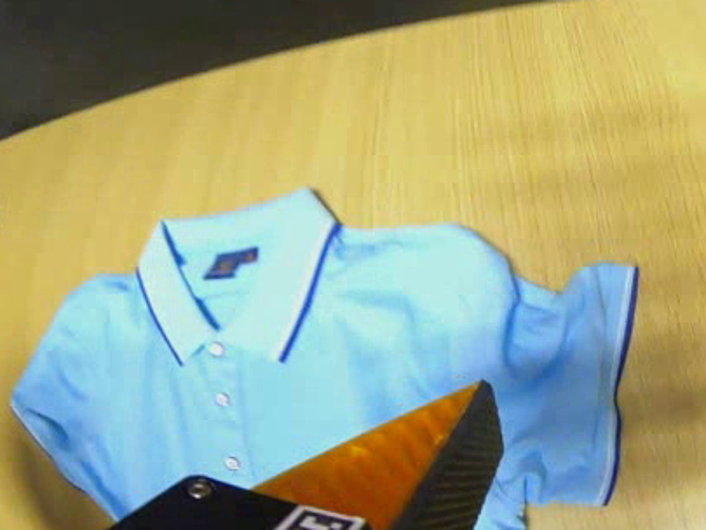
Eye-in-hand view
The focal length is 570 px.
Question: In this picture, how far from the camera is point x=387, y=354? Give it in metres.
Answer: Roughly 0.315 metres from the viewpoint.

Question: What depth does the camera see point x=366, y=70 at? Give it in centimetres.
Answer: Close to 45.0 centimetres.

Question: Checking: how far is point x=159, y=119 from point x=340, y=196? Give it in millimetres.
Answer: Roughly 273 millimetres in a straight line.

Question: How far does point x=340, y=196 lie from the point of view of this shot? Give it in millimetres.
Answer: Roughly 389 millimetres.

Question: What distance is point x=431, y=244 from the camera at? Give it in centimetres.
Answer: 33.2 centimetres from the camera.

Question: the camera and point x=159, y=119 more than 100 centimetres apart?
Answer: no

